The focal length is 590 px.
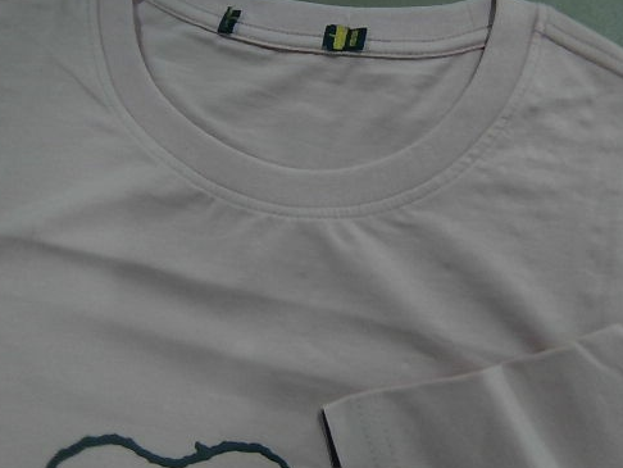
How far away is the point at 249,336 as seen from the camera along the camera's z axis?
0.732 feet

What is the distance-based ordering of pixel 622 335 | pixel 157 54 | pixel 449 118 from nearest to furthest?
pixel 622 335 < pixel 449 118 < pixel 157 54

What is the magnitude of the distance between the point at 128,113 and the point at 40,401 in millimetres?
119

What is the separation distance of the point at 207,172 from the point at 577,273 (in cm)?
14.6

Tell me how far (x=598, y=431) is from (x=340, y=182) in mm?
125

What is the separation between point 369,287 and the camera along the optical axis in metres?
0.22

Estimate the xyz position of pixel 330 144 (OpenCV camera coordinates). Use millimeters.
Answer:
(7, -36, 237)

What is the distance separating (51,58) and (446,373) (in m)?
0.21

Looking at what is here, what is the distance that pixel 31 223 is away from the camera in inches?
9.55

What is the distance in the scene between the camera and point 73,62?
25.8 centimetres

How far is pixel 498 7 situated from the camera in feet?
0.79

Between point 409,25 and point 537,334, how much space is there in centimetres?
13.3

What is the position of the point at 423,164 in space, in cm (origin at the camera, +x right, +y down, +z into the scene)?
(4.4, -2.7, 23.1)

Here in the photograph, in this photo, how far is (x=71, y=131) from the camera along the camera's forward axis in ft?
0.82

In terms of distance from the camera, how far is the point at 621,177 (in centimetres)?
22.1

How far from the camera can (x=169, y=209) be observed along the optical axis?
0.24 meters

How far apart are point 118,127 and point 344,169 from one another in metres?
0.10

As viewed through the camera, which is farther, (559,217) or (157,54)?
(157,54)

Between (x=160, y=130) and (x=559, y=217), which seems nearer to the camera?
(x=559, y=217)

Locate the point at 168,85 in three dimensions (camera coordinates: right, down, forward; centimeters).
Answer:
(-6.1, -6.4, 25.1)

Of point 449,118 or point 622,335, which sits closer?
point 622,335

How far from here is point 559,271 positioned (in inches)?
8.50

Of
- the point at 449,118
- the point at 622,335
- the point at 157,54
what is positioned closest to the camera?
the point at 622,335
